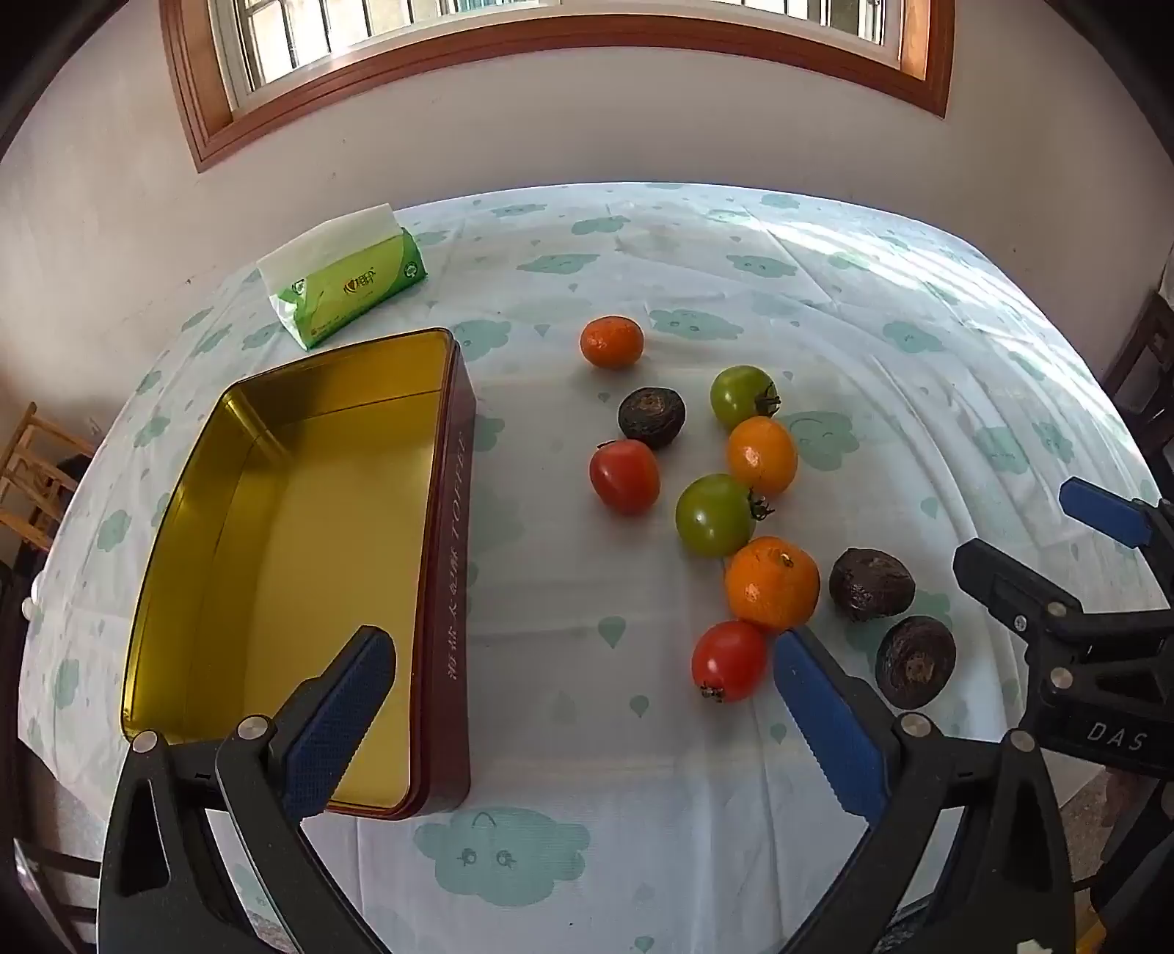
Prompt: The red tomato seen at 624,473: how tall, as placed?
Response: Approximately 27 mm

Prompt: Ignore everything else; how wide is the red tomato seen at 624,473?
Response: Approximately 31 mm

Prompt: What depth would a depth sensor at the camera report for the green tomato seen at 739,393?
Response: Approximately 220 mm

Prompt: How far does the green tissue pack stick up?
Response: Approximately 78 mm

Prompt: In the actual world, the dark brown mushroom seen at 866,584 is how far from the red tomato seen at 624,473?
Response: Approximately 117 mm

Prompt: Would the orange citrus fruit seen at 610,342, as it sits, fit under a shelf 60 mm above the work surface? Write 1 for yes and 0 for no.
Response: 1

